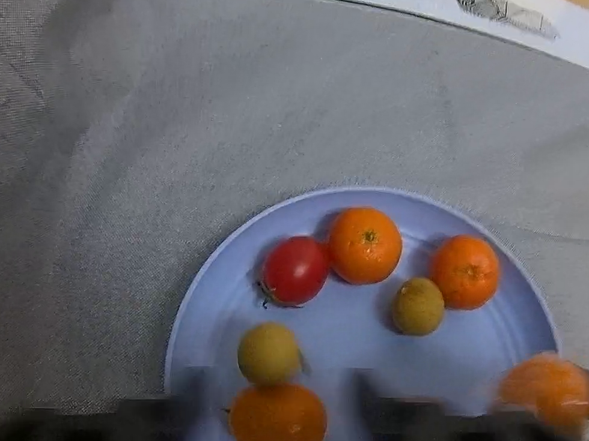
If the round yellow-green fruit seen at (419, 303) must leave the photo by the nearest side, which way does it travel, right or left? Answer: right
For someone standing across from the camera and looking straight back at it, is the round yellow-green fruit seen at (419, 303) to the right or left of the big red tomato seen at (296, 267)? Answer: left
